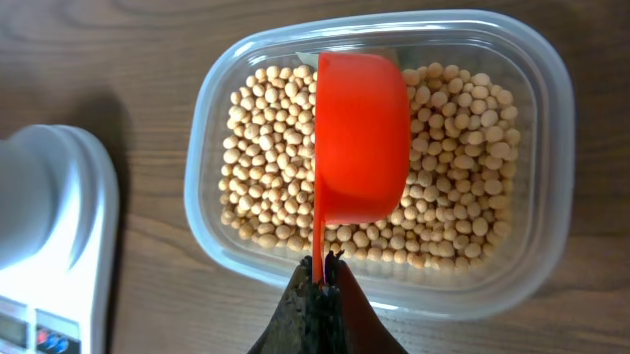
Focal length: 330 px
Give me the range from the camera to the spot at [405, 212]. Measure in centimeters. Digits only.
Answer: 15.6
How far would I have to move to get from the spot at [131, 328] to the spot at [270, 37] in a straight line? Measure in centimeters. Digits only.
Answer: 25.9
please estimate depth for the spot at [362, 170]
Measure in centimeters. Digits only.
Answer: 9.4
